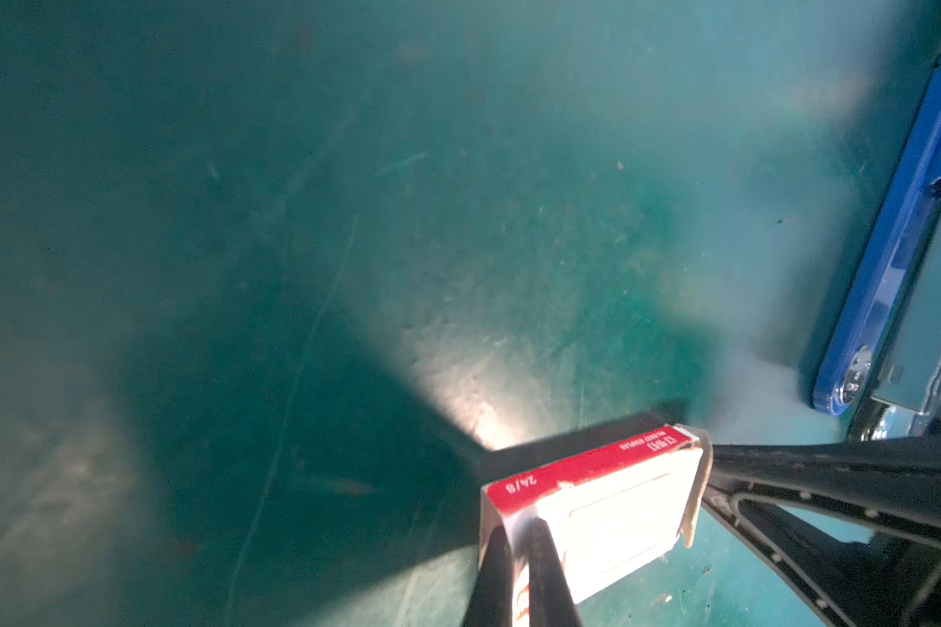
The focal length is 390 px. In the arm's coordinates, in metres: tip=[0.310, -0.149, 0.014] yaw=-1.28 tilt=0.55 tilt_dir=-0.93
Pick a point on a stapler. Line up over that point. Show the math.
Stapler: pixel (905, 248)
Spot straight below the gripper: (501, 510)
Gap right in the picture ≈ 0.183 m
Gap up in the picture ≈ 0.052 m
Picture right, in the arm's axes = (cos(yaw), sin(yaw)) = (cos(-1.28), sin(-1.28)) = (0.287, -0.958)
Picture up, in the arm's axes = (-sin(yaw), cos(yaw)) = (0.958, 0.287)
Move = gap right · picture right + gap up · picture up = 0.183 · (0.287, -0.958) + 0.052 · (0.958, 0.287) = (0.102, -0.160) m
Goal = tip + move = (0.310, -0.149) + (0.102, -0.160) = (0.412, -0.309) m
Length of the move = √(0.102² + (-0.160)²) = 0.190 m
Lined up before the move (within 0.02 m)? 0.190 ≥ 0.02, so no
